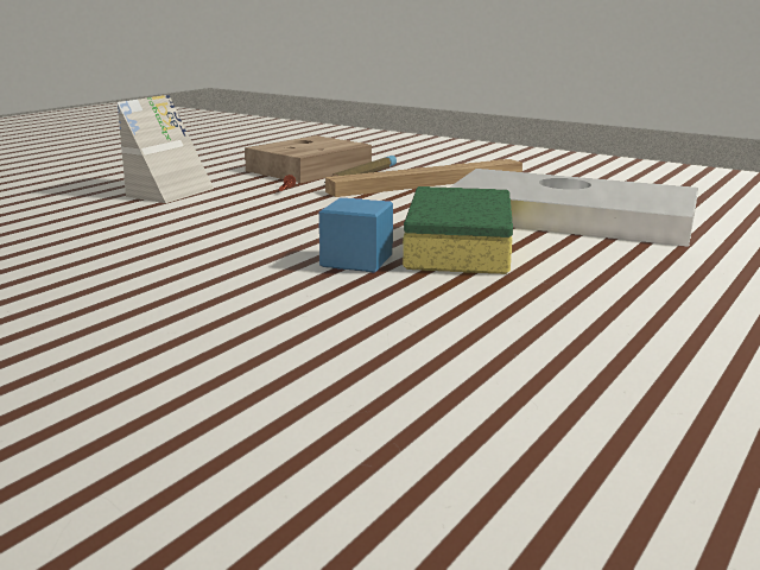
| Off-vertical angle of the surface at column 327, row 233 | 0 degrees |
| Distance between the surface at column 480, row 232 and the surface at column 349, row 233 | 7.0 cm |
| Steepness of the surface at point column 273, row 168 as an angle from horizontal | 90 degrees |
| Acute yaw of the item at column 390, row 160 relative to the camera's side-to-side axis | 59 degrees |
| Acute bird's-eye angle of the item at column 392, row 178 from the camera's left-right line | 28 degrees |
